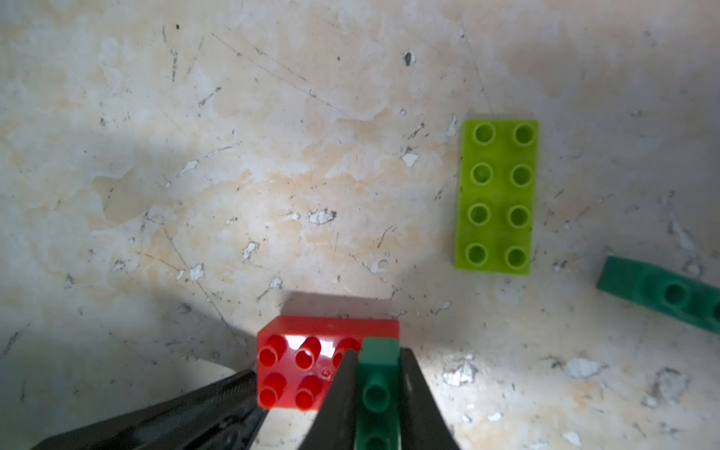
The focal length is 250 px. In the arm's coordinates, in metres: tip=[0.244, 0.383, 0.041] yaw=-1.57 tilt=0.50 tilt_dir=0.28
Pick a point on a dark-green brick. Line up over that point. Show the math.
Dark-green brick: at (378, 390)
Spot straight below the gripper: (372, 363)
Error right in the image ≈ 0.004 m
Error up in the image ≈ 0.000 m
Image right, in the arm's axes = (cos(yaw), sin(yaw)) = (cos(-1.57), sin(-1.57)) = (0.001, -1.000)
Image up, in the arm's axes = (-sin(yaw), cos(yaw)) = (1.000, 0.001)
Move = error right × image right + error up × image up = 0.004 × (0.001, -1.000) + 0.000 × (1.000, 0.001) = (0.000, -0.004) m
Goal = tip + move = (0.244, 0.383) + (0.000, -0.004) = (0.244, 0.379) m
Length of the move = √(0.000² + (-0.004)²) = 0.004 m
Lined up before the move (within 0.02 m)? 0.004 < 0.02, so yes
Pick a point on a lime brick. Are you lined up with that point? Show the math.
Lime brick: at (495, 194)
Spot straight below the gripper: (372, 363)
Error right in the image ≈ 0.050 m
Error up in the image ≈ 0.061 m
Image right, in the arm's axes = (cos(yaw), sin(yaw)) = (cos(-1.57), sin(-1.57)) = (0.001, -1.000)
Image up, in the arm's axes = (-sin(yaw), cos(yaw)) = (1.000, 0.001)
Move = error right × image right + error up × image up = 0.050 × (0.001, -1.000) + 0.061 × (1.000, 0.001) = (0.061, -0.050) m
Goal = tip + move = (0.244, 0.383) + (0.061, -0.050) = (0.305, 0.333) m
Length of the move = √(0.061² + (-0.050)²) = 0.079 m
Lined up (within 0.02 m)? 0.079 ≥ 0.02, so no
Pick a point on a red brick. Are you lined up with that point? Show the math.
Red brick: at (296, 365)
Spot straight below the gripper: (372, 363)
Error right in the image ≈ -0.033 m
Error up in the image ≈ -0.007 m
Image right, in the arm's axes = (cos(yaw), sin(yaw)) = (cos(-1.57), sin(-1.57)) = (0.001, -1.000)
Image up, in the arm's axes = (-sin(yaw), cos(yaw)) = (1.000, 0.001)
Move = error right × image right + error up × image up = -0.033 × (0.001, -1.000) + (-0.007) × (1.000, 0.001) = (-0.007, 0.033) m
Goal = tip + move = (0.244, 0.383) + (-0.007, 0.033) = (0.237, 0.416) m
Length of the move = √((-0.007)² + 0.033²) = 0.034 m
Lined up (within 0.02 m)? 0.034 ≥ 0.02, so no
